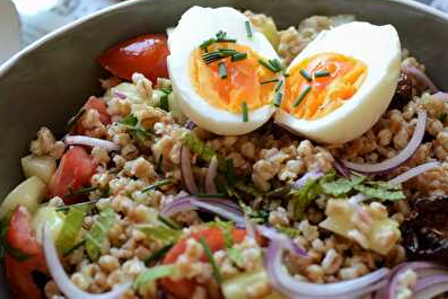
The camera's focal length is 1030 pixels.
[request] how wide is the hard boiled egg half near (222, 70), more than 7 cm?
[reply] no
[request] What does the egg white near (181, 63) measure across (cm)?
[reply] roughly 4.3 cm
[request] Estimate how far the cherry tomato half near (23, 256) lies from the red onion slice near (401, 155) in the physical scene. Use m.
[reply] roughly 0.148 m
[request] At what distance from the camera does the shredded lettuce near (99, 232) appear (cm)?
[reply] roughly 37.6 cm
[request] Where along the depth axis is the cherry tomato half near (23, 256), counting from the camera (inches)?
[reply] roughly 15.0 in
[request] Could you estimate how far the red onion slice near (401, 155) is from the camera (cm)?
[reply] roughly 39.4 cm
